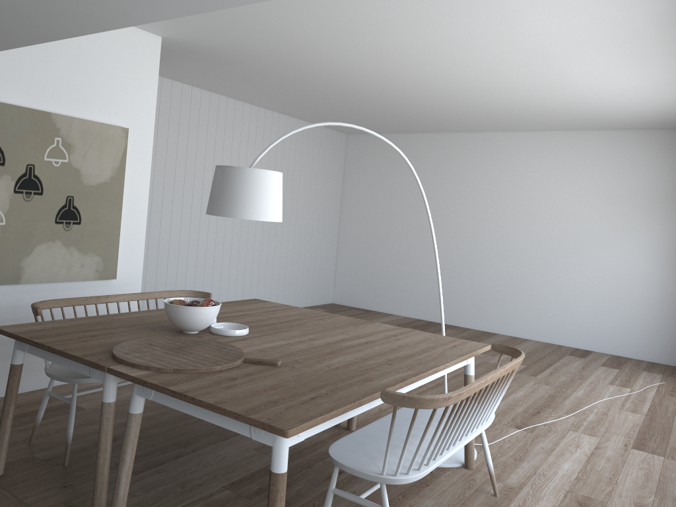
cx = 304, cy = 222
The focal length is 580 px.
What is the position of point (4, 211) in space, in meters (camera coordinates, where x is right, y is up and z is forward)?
(-2.02, 0.07, 3.92)

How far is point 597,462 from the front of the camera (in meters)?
3.77

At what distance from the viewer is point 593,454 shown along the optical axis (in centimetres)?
390

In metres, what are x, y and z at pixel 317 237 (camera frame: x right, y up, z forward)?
(0.22, -0.24, 9.28)

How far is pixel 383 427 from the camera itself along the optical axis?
279 centimetres

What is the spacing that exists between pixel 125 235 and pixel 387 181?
17.5 feet

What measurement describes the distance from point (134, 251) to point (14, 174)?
1.22 meters

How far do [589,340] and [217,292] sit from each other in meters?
4.83

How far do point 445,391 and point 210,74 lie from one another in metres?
4.09

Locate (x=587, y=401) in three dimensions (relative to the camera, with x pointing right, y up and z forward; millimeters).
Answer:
(2520, -1586, 5174)

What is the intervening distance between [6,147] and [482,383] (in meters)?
3.32

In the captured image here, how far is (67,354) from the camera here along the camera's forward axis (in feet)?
8.42

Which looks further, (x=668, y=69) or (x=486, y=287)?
(x=486, y=287)

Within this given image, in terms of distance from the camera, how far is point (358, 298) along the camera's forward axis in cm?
950

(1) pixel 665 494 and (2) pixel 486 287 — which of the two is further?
(2) pixel 486 287

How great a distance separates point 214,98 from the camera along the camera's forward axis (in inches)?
283

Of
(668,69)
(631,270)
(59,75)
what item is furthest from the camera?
(631,270)

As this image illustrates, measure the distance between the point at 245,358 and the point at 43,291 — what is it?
2.30 metres

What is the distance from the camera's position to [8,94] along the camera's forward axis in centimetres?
395

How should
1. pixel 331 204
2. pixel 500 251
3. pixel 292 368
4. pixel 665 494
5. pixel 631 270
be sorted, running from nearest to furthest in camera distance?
pixel 292 368 < pixel 665 494 < pixel 631 270 < pixel 500 251 < pixel 331 204

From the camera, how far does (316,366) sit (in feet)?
8.82

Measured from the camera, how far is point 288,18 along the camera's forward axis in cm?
423
